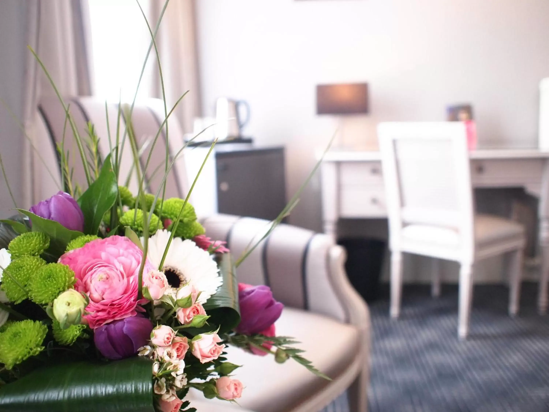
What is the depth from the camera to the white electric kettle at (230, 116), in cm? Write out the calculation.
Opposite edges: (226, 97), (226, 140)
True size across the line of sight ≈ 19.7 cm
Apparent size = 140 - 97 = 43 px
Focal length ≈ 470 px
Depth = focal length * true size / apparent size = 470 * 19.7 / 43 = 215.3 cm
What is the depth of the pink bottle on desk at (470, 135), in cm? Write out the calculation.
Opposite edges: (469, 120), (474, 150)
True size across the line of sight ≈ 13.9 cm
Apparent size = sqrt((474 - 469)^2 + (150 - 120)^2) = 30 px
Depth = focal length * true size / apparent size = 470 * 13.9 / 30 = 217.8 cm
